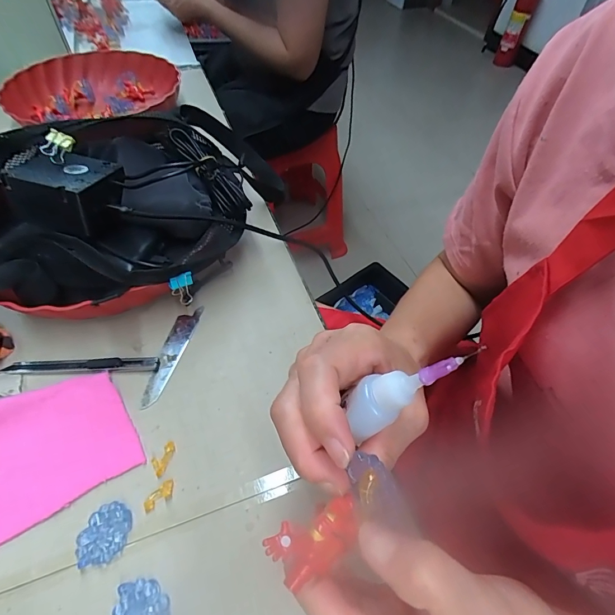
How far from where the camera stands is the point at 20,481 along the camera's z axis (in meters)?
0.267

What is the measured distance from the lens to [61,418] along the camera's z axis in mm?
290

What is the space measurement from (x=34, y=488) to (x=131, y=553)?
87 mm

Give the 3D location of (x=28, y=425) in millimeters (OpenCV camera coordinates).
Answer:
(-212, 89, 284)

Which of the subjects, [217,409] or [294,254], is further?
[294,254]

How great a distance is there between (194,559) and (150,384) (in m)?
0.137

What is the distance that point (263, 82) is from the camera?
843 millimetres

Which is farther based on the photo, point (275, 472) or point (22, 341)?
point (22, 341)

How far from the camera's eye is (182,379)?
1.055 feet

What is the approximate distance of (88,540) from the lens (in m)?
0.248

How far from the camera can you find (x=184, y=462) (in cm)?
28.0

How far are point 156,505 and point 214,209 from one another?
0.266 m

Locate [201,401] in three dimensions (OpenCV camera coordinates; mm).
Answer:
(-89, 78, 312)

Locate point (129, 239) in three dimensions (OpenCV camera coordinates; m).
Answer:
(-0.176, -0.067, 0.371)

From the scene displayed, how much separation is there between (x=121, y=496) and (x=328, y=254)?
3.909 ft

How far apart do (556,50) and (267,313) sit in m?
0.286

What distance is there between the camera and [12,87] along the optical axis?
1.795 feet

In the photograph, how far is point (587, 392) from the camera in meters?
0.193

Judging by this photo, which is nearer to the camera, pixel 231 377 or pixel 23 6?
pixel 231 377

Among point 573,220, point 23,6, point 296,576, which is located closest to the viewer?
point 296,576

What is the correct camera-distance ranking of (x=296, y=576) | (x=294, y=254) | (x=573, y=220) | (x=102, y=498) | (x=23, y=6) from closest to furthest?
1. (x=296, y=576)
2. (x=573, y=220)
3. (x=102, y=498)
4. (x=23, y=6)
5. (x=294, y=254)

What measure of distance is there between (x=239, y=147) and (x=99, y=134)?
0.477m

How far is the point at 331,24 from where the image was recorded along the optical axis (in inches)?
30.64
